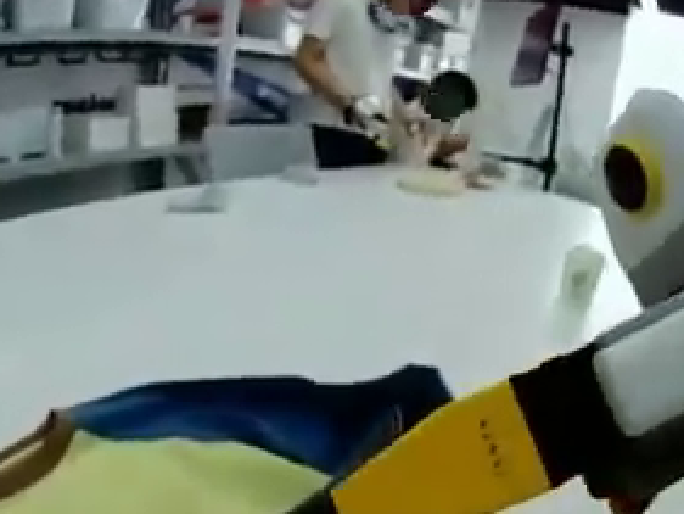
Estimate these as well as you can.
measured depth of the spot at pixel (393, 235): 0.976 m.
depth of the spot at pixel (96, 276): 0.660 m.
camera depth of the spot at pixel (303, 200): 1.204 m.
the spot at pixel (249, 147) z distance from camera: 1.502 m.
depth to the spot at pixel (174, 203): 1.061 m.
